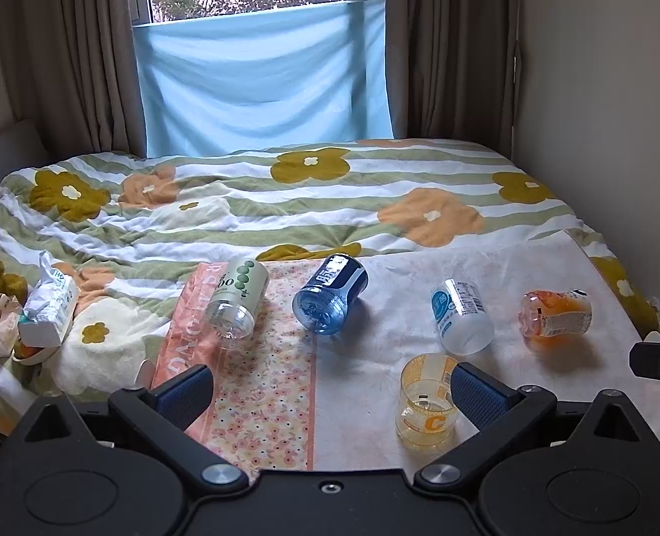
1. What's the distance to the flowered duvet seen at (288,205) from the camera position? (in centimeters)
About 104.6 centimeters.
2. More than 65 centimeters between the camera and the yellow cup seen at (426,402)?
no
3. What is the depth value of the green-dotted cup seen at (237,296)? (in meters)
Estimated at 0.417 meters.
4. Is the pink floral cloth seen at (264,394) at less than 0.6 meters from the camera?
yes
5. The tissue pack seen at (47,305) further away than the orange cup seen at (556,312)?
yes
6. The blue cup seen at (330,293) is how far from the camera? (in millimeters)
Approximately 411 millimeters.
